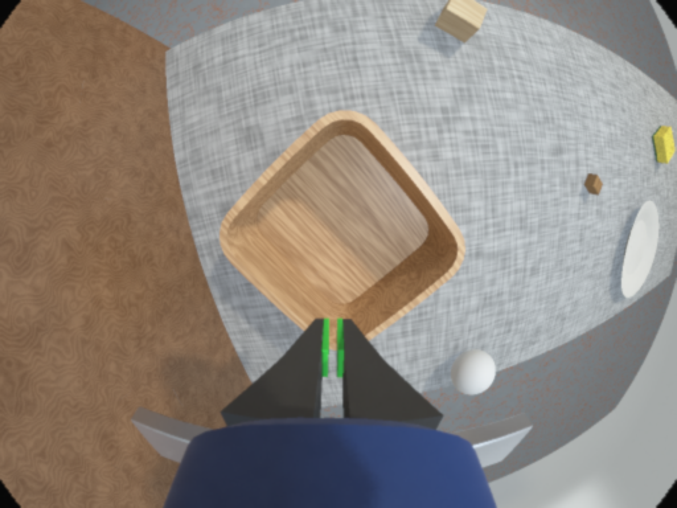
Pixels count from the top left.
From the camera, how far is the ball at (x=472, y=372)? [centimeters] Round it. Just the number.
27
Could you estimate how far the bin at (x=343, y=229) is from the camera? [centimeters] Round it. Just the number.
27
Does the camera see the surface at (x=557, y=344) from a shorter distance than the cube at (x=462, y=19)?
No
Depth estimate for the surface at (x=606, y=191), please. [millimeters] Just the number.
238
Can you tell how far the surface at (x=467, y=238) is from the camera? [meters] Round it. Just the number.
0.27
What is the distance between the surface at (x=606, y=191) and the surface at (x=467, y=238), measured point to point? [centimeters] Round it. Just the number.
31
